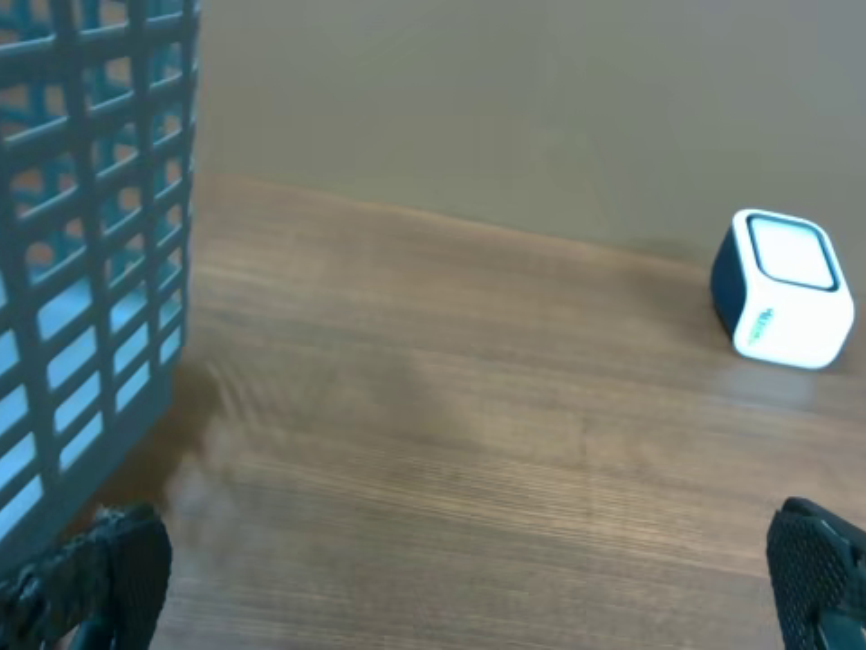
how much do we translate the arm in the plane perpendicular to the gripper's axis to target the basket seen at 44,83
left by 4.7 inches, up by 2.4 inches
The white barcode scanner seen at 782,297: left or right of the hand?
right
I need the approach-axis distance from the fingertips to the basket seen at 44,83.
4.1 inches
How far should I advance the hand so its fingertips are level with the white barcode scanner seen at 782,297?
14.0 inches
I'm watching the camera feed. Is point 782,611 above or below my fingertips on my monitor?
below
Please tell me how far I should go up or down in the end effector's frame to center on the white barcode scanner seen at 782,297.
down by 4.3 inches
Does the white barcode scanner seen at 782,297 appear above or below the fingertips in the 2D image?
above
